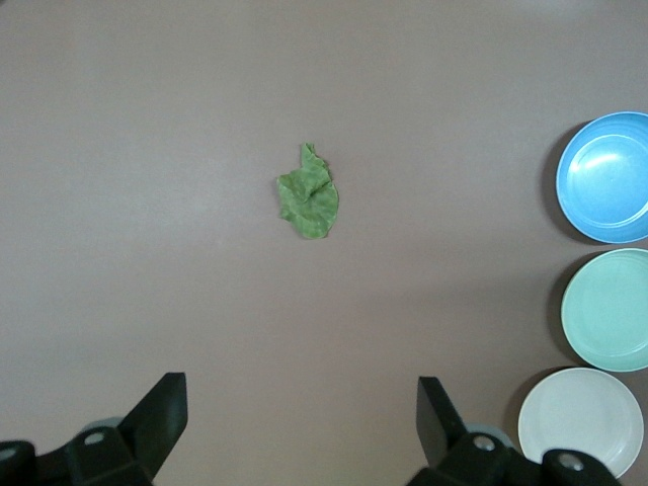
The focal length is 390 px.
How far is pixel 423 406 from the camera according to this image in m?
0.140

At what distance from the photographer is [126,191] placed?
629 millimetres

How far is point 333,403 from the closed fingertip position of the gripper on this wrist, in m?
0.532

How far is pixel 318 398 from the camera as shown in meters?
0.657

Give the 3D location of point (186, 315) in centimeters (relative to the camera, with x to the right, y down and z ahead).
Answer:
(-23.2, 11.2, 64.7)

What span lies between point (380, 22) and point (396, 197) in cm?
26.9

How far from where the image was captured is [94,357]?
0.657 metres

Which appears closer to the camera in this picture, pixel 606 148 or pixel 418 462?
pixel 606 148

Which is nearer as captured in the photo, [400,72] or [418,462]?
[400,72]

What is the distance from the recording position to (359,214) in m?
0.627

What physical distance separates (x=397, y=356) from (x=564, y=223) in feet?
1.127

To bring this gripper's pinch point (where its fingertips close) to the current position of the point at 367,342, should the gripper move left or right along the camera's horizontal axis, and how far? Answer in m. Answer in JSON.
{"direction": "right", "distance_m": 0.076}

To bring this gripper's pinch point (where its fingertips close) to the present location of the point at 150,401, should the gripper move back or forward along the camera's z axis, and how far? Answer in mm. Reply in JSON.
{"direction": "back", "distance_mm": 36}

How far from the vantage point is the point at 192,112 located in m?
0.616

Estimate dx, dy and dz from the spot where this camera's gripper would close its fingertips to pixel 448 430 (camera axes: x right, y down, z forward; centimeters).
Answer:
(4.6, -0.8, -5.0)

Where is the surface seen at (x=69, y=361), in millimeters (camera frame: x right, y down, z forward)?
(-436, 194, 658)

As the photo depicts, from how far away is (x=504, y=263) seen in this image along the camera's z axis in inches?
24.81

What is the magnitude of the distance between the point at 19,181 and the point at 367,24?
0.608 meters

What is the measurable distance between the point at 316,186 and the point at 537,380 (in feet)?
1.587

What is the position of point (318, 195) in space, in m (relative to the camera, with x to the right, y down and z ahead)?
(-0.014, -0.081, 0.621)

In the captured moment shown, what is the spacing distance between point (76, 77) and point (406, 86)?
0.519m

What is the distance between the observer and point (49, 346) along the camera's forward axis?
0.656 metres

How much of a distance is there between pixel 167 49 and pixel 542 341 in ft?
2.498

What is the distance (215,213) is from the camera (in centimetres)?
63.0
